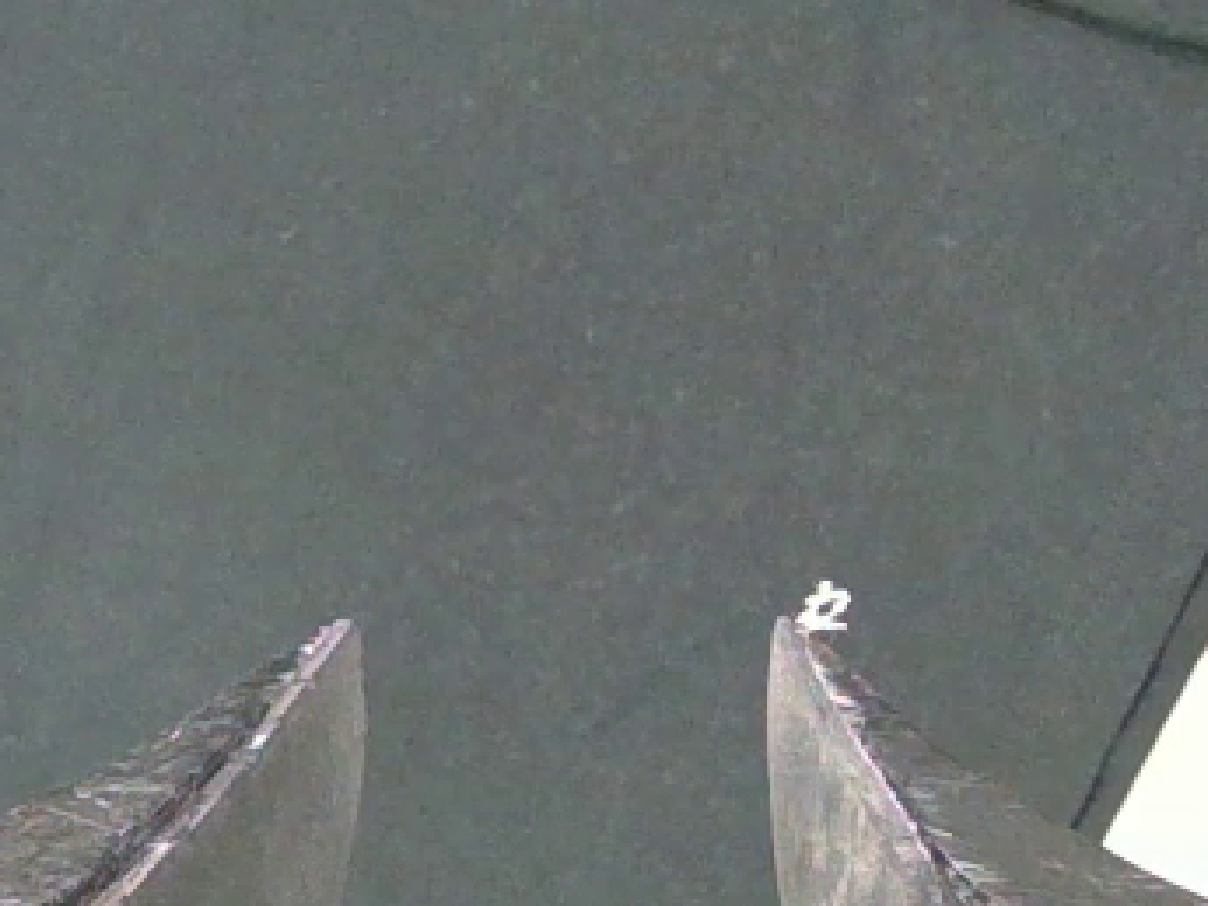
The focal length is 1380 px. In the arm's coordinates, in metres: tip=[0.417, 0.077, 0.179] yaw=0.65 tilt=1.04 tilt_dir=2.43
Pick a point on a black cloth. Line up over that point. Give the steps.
Black cloth: at (561, 162)
Spot straight below the gripper: (846, 660)
Offset right in the picture ≈ -0.067 m
Offset up in the picture ≈ 0.121 m
Picture right, in the arm's axes = (cos(yaw), sin(yaw)) = (cos(0.65), sin(0.65)) = (0.796, 0.605)
Picture up, in the arm's axes = (-sin(yaw), cos(yaw)) = (-0.605, 0.796)
Move = offset right × picture right + offset up × picture up = -0.067 × (0.796, 0.605) + 0.121 × (-0.605, 0.796) = (-0.127, 0.056) m
Goal = tip + move = (0.417, 0.077) + (-0.127, 0.056) = (0.290, 0.133) m
Distance to move = √((-0.127)² + 0.056²) = 0.139 m
Lined up before the move (within 0.02 m)? 0.139 ≥ 0.02, so no
